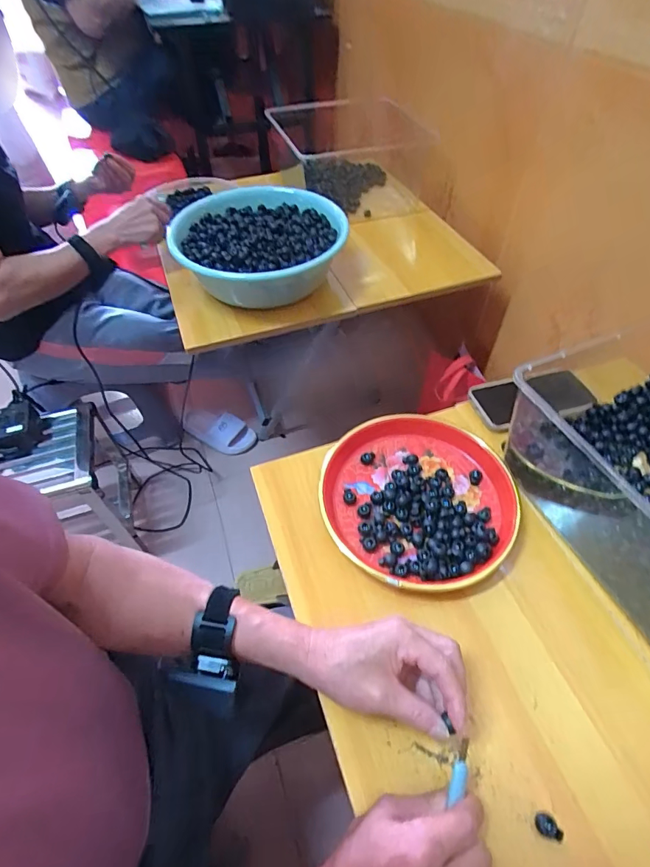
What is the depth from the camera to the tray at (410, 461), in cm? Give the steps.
Edges: (319, 502), (520, 502)
Actual size across the view ≈ 24.2 cm
Size in the image = 520 - 319 = 201 px
Focal length ≈ 440 px
Depth = focal length * actual size / size in the image = 440 * 24.2 / 201 = 53.0 cm
